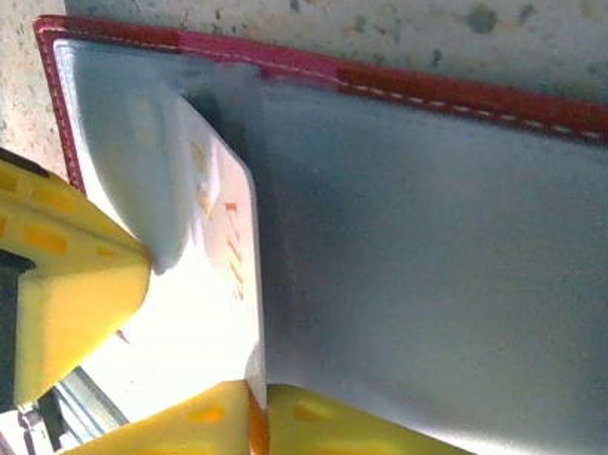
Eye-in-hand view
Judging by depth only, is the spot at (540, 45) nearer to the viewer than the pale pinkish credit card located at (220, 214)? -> yes
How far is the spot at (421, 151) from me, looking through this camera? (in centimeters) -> roughly 8.0 centimeters
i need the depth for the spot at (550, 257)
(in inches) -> roughly 2.9 inches
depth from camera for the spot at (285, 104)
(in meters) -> roughly 0.093 meters
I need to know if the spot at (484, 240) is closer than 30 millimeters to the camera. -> no
